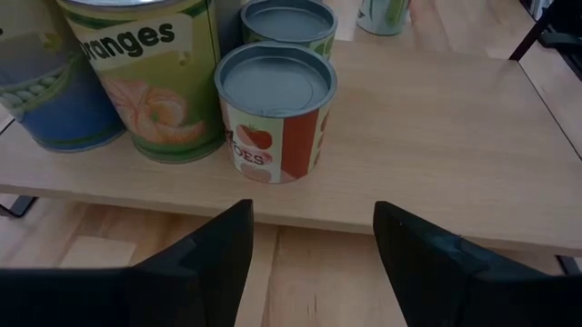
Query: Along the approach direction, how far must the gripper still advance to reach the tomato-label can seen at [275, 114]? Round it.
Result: The tomato-label can seen at [275, 114]: 0.05 meters.
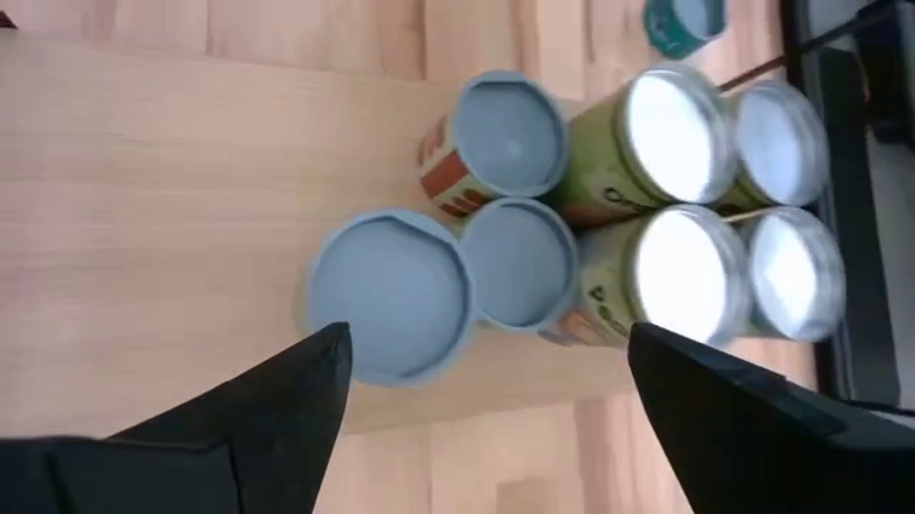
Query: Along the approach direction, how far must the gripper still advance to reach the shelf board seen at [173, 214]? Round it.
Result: The shelf board seen at [173, 214]: 0.12 meters.
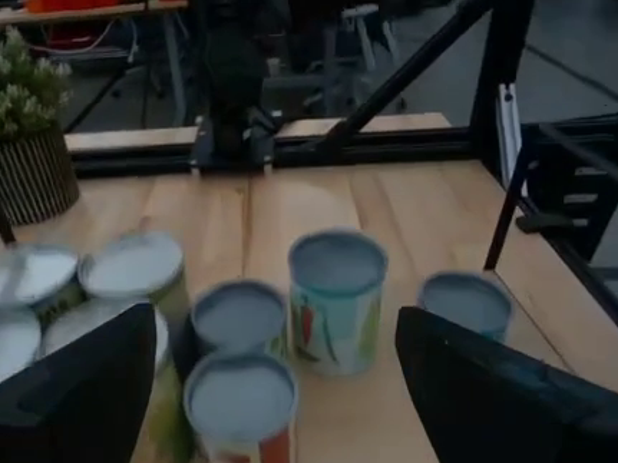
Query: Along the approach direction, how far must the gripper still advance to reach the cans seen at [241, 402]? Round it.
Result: The cans seen at [241, 402]: 0.13 meters.
